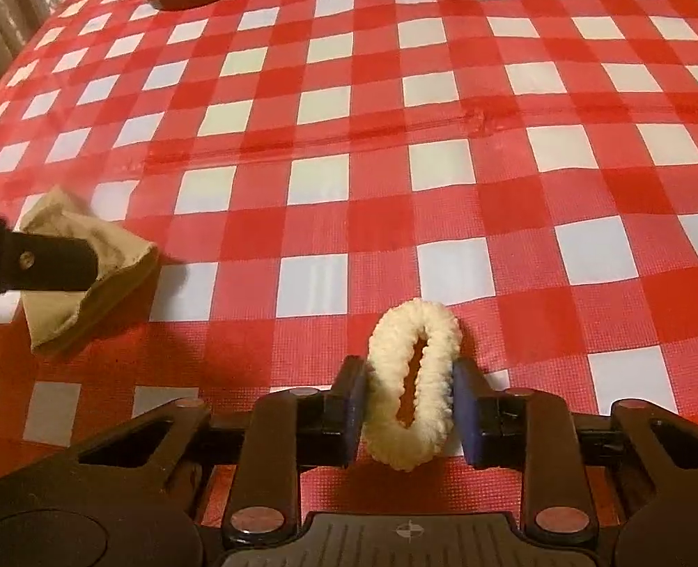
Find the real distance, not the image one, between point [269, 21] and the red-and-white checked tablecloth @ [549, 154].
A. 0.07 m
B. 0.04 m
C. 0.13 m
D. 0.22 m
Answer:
D
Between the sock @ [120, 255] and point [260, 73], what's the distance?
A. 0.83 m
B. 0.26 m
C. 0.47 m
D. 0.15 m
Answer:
D
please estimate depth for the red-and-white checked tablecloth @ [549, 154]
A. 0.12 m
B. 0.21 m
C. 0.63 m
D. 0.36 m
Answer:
B
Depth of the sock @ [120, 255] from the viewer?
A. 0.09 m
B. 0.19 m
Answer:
B
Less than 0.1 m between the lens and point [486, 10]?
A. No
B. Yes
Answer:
A
